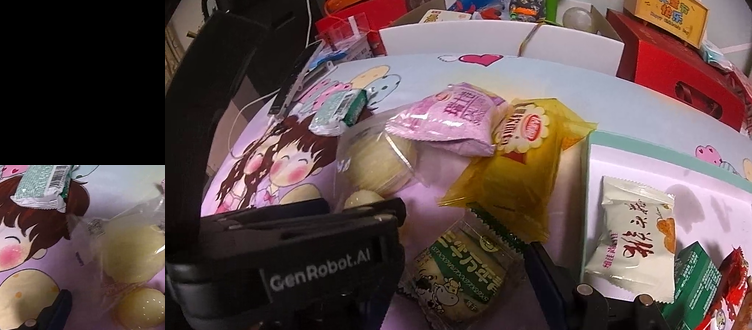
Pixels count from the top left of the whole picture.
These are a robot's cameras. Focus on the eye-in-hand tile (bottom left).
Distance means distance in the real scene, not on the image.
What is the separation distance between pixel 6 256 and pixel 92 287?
3.36 inches

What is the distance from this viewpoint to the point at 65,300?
3.99 inches

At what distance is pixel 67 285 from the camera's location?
124 mm

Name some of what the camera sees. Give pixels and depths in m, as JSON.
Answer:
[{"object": "mint barcode packet", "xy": [43, 185], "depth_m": 0.143}]

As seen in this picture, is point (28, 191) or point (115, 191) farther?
point (115, 191)

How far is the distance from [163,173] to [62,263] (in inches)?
7.09

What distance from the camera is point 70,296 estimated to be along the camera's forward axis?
0.370 feet

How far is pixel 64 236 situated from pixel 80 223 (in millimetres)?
20

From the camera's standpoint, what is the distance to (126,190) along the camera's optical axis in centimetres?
16.5

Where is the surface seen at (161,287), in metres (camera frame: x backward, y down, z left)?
(-0.121, 0.036, -0.069)

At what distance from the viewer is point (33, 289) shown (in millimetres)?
123

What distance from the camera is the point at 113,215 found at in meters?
0.152

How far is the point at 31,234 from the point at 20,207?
4.2cm

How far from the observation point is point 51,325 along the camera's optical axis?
3.04 inches

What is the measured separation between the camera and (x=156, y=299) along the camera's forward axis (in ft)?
0.288

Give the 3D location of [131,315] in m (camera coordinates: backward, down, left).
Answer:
(-0.091, 0.046, -0.031)

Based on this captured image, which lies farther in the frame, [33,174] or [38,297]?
[33,174]

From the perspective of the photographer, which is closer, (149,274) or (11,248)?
(149,274)
